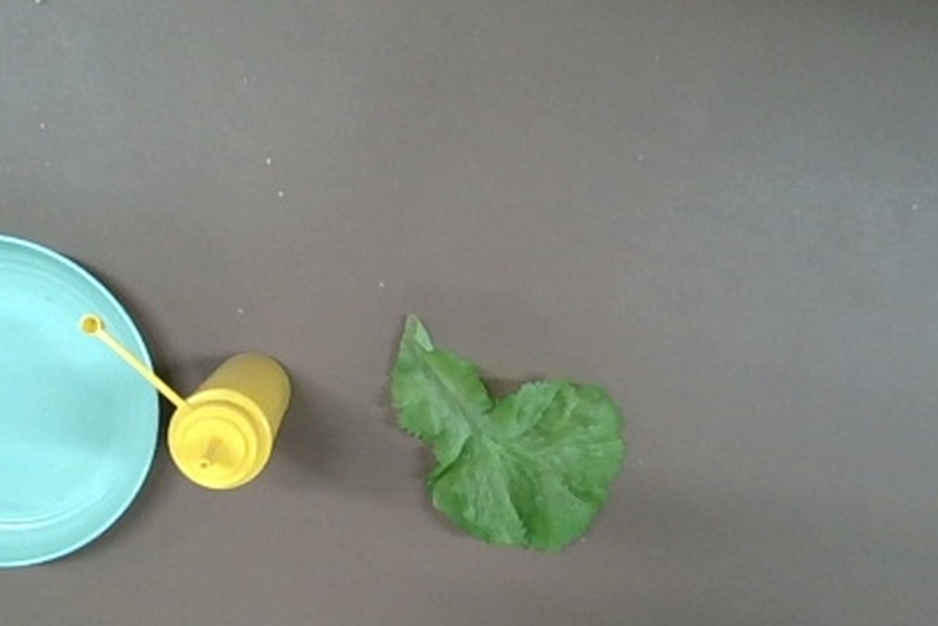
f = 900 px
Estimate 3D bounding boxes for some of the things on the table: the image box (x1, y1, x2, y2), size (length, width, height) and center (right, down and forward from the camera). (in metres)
1. yellow cup with straw: [79, 314, 291, 489], [0.098, 0.049, 0.171], [-0.141, 0.038, 0.456] m
2. green lettuce leaf: [391, 316, 624, 552], [0.152, 0.108, 0.019], [0.017, 0.083, 0.554] m

